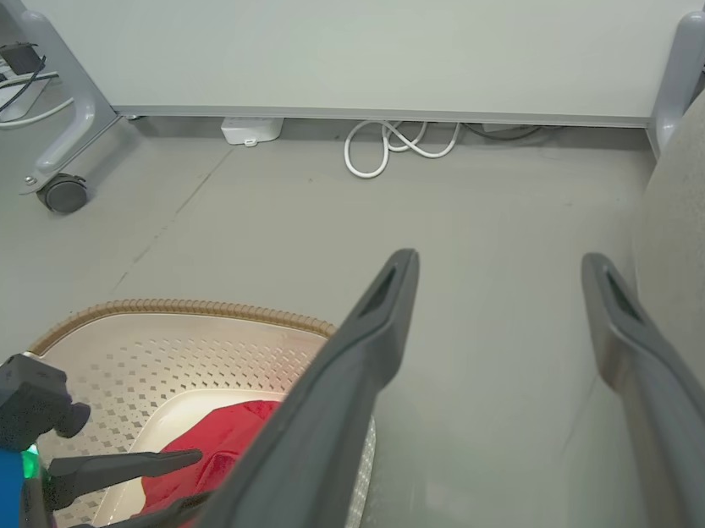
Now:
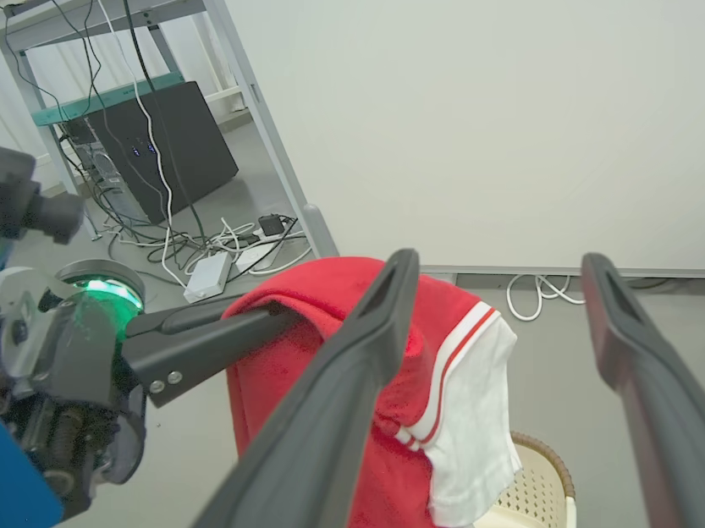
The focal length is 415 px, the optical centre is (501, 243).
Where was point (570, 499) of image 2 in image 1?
hidden
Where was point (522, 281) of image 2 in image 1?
[366, 131]
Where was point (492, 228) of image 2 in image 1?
[307, 50]
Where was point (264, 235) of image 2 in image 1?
[13, 74]
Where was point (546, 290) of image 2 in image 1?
[394, 142]
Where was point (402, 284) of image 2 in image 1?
on the gripper
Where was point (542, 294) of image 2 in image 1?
[388, 147]
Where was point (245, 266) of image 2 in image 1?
out of view
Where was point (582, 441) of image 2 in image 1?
[419, 314]
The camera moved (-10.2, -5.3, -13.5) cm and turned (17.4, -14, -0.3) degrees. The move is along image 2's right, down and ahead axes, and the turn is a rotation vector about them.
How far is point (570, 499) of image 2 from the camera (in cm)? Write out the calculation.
In image 1: hidden, so can't triangulate
Depth ≈ 39.6 cm
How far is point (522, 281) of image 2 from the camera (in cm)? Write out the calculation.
In image 1: (366, 131)
Lens distortion: small
Corrected for the turn = (366, 131) rotated by (-17.4, 14, 0.3) degrees = (475, 262)
Parallax in x = 475 - 522 = -47 px
Pixels from centre = 475 - 501 = -26 px
Depth = (focal length * move right - pixels from centre * move ahead) / parallax = (415 * (-10.2) - (-26) * (-13.5)) / (-47) = (-4233 - 351) / (-47) = -4584 / (-47) = 97.5 cm
